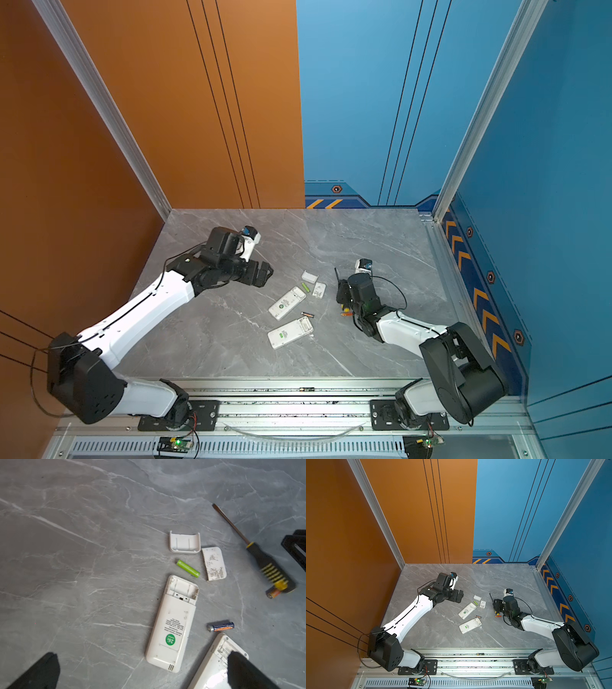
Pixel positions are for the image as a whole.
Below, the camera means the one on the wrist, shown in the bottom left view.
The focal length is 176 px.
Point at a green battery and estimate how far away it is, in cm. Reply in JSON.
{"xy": [188, 569], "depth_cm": 29.7}
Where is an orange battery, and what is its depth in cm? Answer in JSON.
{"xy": [273, 594], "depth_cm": 31.2}
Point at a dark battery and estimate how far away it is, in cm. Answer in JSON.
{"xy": [221, 625], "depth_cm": 28.6}
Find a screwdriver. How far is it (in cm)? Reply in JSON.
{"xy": [263, 562], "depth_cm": 31.4}
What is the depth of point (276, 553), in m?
0.344
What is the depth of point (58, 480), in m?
0.317
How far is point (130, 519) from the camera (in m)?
0.318
